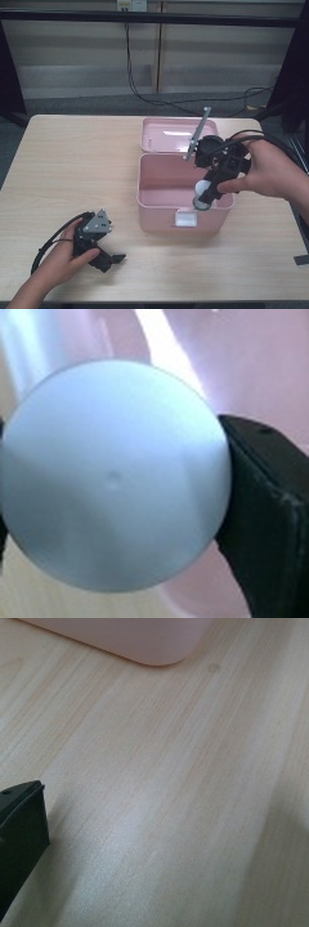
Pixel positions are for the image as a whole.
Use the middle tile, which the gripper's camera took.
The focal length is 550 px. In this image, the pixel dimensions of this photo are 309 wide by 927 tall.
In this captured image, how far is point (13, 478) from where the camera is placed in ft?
0.292

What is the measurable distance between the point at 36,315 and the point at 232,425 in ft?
0.369

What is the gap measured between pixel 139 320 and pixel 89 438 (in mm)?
220

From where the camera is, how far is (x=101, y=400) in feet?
0.295

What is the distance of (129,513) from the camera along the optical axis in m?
0.091

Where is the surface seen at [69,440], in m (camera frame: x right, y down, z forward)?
(-0.014, -0.004, 0.089)

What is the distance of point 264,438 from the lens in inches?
3.80

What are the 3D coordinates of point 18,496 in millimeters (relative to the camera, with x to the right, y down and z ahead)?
(-23, 5, 89)

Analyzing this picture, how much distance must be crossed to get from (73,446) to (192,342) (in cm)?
22.7

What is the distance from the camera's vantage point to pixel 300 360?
31.6cm

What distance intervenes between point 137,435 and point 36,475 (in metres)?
0.018

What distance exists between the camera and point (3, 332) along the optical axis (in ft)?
0.623

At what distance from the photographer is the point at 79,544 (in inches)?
3.59

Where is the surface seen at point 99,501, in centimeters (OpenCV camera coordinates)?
(-0.9, 0.6, 9.1)

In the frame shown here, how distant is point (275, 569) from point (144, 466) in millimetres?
25

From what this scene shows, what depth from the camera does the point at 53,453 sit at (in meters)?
0.089

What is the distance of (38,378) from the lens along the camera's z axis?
0.633 feet

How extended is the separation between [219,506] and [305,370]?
0.790ft
